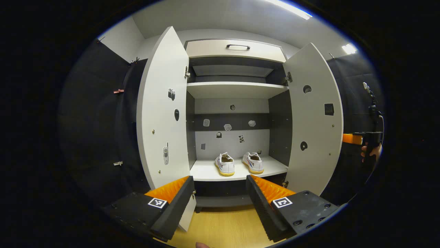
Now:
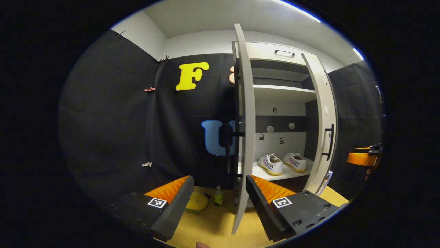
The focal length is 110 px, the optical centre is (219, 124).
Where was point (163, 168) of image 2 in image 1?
[133, 167]
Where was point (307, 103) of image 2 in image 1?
[271, 99]
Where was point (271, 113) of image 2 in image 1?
[228, 110]
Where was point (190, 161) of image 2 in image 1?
hidden
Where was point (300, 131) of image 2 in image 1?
[262, 128]
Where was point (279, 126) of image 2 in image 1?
[239, 124]
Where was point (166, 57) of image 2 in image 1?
[137, 58]
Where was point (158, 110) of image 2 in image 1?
[126, 111]
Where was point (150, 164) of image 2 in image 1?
[121, 163]
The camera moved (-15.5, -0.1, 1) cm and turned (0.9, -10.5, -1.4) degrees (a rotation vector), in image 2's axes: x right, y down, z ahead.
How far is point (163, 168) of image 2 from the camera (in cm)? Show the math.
In image 1: (133, 167)
Lens distortion: too large to triangulate
Depth ~ 77.0 cm
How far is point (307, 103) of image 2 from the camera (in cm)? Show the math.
In image 1: (271, 99)
Lens distortion: too large to triangulate
Depth ~ 56.2 cm
